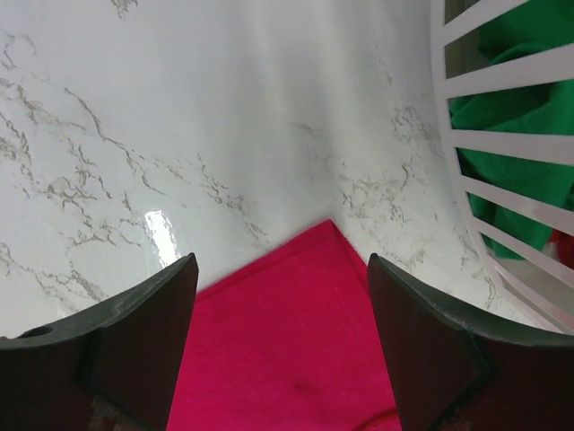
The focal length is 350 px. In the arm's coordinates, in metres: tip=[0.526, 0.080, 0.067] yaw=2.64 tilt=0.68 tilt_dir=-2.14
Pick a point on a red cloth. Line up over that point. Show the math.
Red cloth: pixel (283, 355)
Spot straight below the gripper: (277, 236)
Offset right in the image ≈ 0.003 m
Offset up in the image ≈ -0.076 m
Image right, in the arm's axes = (cos(yaw), sin(yaw)) = (cos(2.64), sin(2.64)) = (-0.877, 0.481)
Image up, in the arm's axes = (-sin(yaw), cos(yaw)) = (-0.481, -0.877)
Move = offset right × image right + offset up × image up = 0.003 × (-0.877, 0.481) + (-0.076) × (-0.481, -0.877) = (0.034, 0.068) m
New position = tip + move = (0.526, 0.080) + (0.034, 0.068) = (0.560, 0.148) m
Length of the move = √(0.034² + 0.068²) = 0.076 m
Lined up already (within 0.02 m)? 0.076 ≥ 0.02, so no
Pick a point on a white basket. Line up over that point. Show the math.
White basket: pixel (529, 71)
Spot straight below the gripper: (277, 236)
Offset right in the image ≈ 0.079 m
Offset up in the image ≈ 0.072 m
Image right, in the arm's axes = (cos(yaw), sin(yaw)) = (cos(2.64), sin(2.64)) = (-0.877, 0.481)
Image up, in the arm's axes = (-sin(yaw), cos(yaw)) = (-0.481, -0.877)
Move = offset right × image right + offset up × image up = 0.079 × (-0.877, 0.481) + 0.072 × (-0.481, -0.877) = (-0.104, -0.025) m
New position = tip + move = (0.526, 0.080) + (-0.104, -0.025) = (0.422, 0.055) m
Length of the move = √((-0.104)² + (-0.025)²) = 0.107 m
Lined up already (within 0.02 m)? 0.107 ≥ 0.02, so no
